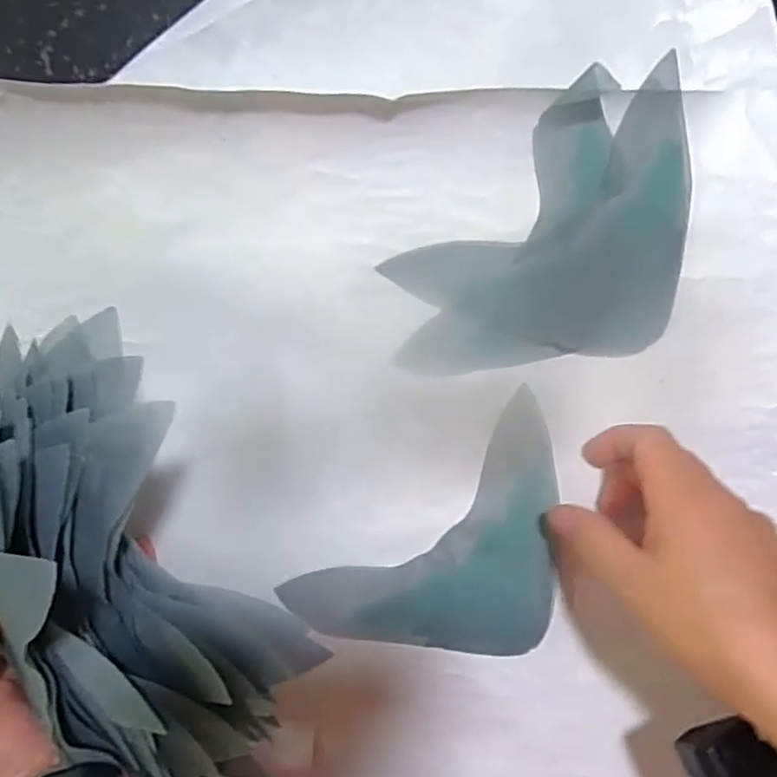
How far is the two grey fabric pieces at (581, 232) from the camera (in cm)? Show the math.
Opposite edges: (593, 64), (593, 356)
True size ≈ 15.4 cm
Apparent size = 356 - 64 = 292 px
Focal length ≈ 660 px
Distance = focal length · true size / apparent size = 660 · 15.4 / 292 = 34.8 cm
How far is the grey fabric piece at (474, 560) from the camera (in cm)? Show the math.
Opposite edges: (291, 613), (540, 407)
True size ≈ 18.0 cm
Apparent size = √((540 - 291)² + (613 - 407)²) = 323 px
Distance = focal length · true size / apparent size = 660 · 18.0 / 323 = 36.8 cm
